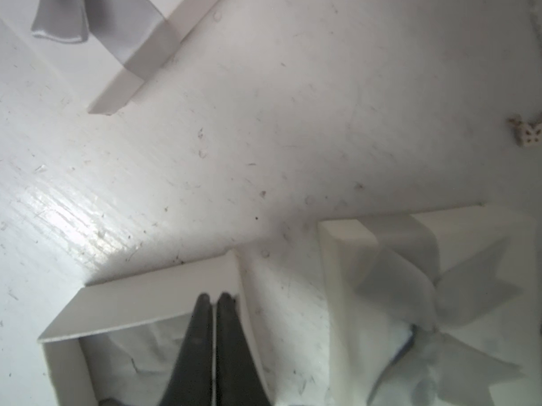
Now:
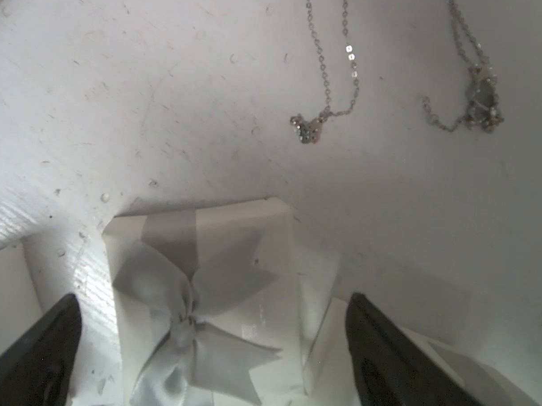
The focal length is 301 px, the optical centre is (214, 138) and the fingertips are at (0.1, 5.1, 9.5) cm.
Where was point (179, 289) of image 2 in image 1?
[430, 298]
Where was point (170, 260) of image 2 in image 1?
[418, 268]
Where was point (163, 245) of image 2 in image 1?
[405, 252]
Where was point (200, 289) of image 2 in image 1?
[445, 299]
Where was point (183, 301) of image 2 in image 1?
[435, 311]
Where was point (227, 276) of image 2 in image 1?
[471, 287]
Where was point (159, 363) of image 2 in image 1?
[406, 374]
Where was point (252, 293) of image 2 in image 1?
[496, 305]
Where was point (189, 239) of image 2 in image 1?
[427, 246]
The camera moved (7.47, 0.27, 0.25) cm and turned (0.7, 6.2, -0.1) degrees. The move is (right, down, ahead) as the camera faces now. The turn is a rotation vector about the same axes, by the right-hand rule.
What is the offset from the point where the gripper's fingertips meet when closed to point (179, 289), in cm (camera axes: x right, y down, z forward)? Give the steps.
In image 1: (430, 298)
Lens distortion: small
With the camera's turn undone = (430, 298) rotated by (-0.7, -6.2, 0.1) degrees = (385, 292)
Disparity in x = 385 - 179 = 206 px
Pixels from centre = 385 - 214 = 171 px
Depth = (focal length * move right - pixels from centre * move ahead) / disparity = (301 * 7.47 - 171 * 0.25) / 206 = (2248.47 - 42.75) / 206 = 2205.72 / 206 = 10.7 cm
Right of the camera ≈ -1.2 cm
Down from the camera ≈ 5.0 cm
From the fingertips = (right, down, depth) - fingertips = (-1.2, 5.0, 10.7) - (0.1, 5.1, 9.5) = (-1.3, -0.1, 1.2) cm
Would the fingertips close on that exact spot? maybe
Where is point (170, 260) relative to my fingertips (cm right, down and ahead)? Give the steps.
In image 1: (418, 268)
Lens distortion: small
With the camera's turn undone = (418, 268) rotated by (-0.7, -6.2, 0.1) degrees = (374, 264)
Disparity in x = 374 - 170 = 204 px
Pixels from centre = 374 - 214 = 160 px
Depth = (focal length * move right - pixels from centre * move ahead) / disparity = (301 * 7.47 - 160 * 0.25) / 204 = (2248.47 - 40) / 204 = 2208.47 / 204 = 10.8 cm
Right of the camera ≈ -1.6 cm
Down from the camera ≈ 4.1 cm
From the fingertips = (right, down, depth) - fingertips = (-1.6, 4.1, 10.8) - (0.1, 5.1, 9.5) = (-1.7, -1.0, 1.3) cm
Would the fingertips close on that exact spot? no
